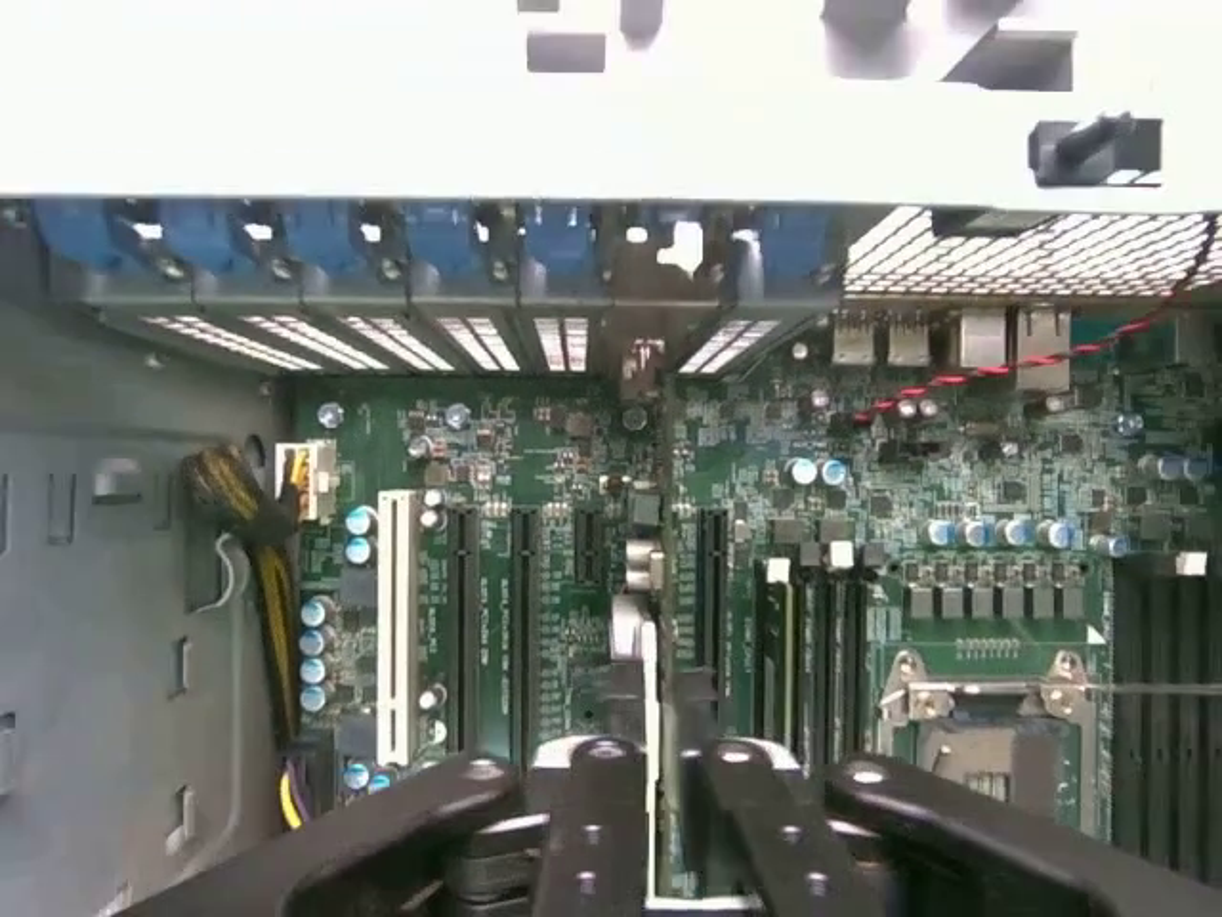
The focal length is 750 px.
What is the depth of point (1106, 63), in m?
0.276
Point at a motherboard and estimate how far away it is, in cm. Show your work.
Pixel: (884, 581)
Edge pixels: (301, 547), (1115, 583)
Apparent size = sqrt((1115 - 301)**2 + (583 - 547)**2) = 815 px
Physical size ~ 27.5 cm
Distance from the camera = focal length * physical size / apparent size = 750 * 27.5 / 815 = 25.3 cm
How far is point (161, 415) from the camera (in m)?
0.179
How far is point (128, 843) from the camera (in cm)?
16.8
